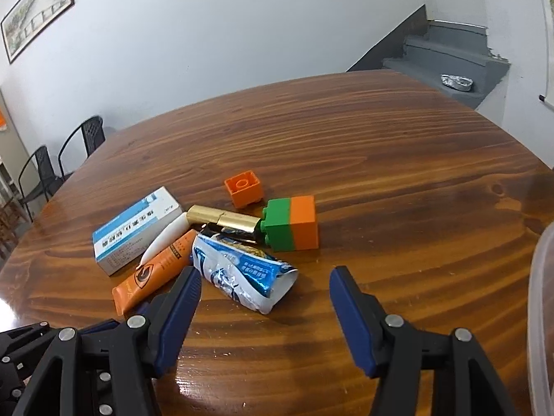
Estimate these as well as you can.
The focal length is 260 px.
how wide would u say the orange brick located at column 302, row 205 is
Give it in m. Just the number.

0.019

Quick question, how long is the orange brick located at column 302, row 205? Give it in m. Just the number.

0.042

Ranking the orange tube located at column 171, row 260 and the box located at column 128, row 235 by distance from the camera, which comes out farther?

box

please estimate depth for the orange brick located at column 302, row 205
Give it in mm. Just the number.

195

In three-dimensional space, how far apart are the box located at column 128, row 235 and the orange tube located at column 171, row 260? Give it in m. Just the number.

0.071

